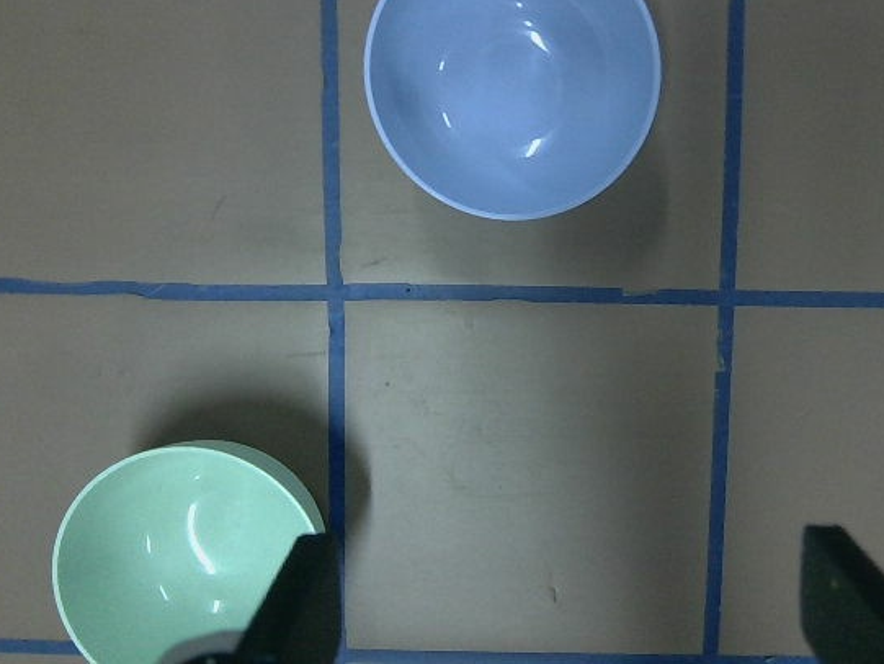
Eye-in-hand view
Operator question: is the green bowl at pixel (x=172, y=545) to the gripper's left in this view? Yes
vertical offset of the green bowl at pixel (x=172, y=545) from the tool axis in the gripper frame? Down by 146 mm
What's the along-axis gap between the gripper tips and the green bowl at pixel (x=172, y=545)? 295 mm
